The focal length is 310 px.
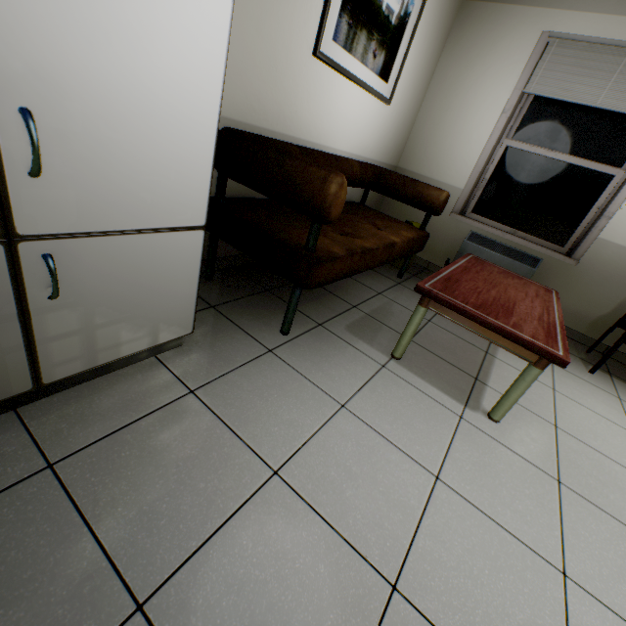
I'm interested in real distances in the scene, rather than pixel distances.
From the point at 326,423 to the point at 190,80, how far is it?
1362 mm

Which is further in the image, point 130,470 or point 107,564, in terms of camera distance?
point 130,470

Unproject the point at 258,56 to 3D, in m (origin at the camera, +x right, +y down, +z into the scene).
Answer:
(-0.31, -1.46, 1.78)

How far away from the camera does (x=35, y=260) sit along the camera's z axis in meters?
0.86

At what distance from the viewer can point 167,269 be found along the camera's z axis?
122 centimetres

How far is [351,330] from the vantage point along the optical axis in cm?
219

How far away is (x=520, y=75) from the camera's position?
3.06 m

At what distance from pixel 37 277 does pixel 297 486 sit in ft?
3.48

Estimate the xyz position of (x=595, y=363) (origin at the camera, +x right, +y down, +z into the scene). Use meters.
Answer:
(2.70, 0.48, 2.99)

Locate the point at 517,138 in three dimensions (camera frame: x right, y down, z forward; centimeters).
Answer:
(219, -187, 335)

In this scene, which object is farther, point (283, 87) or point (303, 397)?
point (283, 87)

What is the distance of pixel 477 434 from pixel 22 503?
1853 millimetres

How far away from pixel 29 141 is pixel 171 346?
97 centimetres

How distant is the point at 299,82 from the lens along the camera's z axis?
2102 mm

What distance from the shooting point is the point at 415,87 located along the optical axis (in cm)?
331

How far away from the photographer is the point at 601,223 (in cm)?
301

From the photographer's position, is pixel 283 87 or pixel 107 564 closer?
pixel 107 564

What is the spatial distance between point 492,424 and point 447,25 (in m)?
3.86

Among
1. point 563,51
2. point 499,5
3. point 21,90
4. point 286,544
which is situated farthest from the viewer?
point 499,5

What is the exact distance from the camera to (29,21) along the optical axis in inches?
25.5

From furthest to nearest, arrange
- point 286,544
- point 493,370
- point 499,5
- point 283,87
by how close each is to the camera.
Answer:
point 499,5 > point 493,370 > point 283,87 > point 286,544

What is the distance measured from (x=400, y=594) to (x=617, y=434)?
205 cm

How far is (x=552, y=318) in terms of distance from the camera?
1.97m
